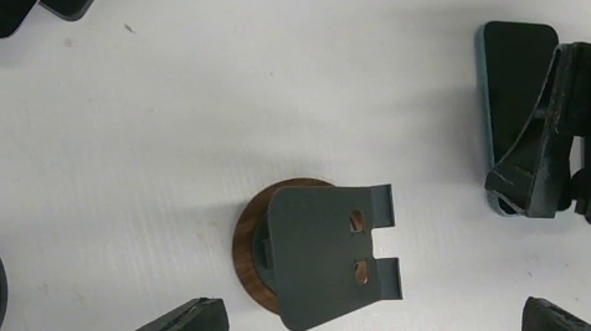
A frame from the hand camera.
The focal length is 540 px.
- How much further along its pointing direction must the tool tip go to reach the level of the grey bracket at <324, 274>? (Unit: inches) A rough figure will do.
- 3 in
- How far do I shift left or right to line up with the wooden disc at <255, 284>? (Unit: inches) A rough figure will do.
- left by 3 in
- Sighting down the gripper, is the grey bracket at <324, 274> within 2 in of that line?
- nope
